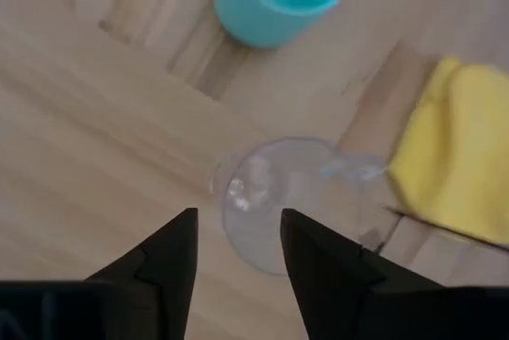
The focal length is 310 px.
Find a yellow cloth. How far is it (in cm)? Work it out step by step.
Pixel: (451, 169)
Edges: (451, 58), (451, 228)
Size in pixels = 228 − 58 = 170 px
Physical size ≈ 15.9 cm
Depth = focal length × physical size / size in pixels = 310 × 15.9 / 170 = 29.0 cm
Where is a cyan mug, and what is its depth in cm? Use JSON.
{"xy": [265, 23], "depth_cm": 20.2}
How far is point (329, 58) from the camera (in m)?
0.281
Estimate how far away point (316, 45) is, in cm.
27.8
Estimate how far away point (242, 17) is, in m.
0.213
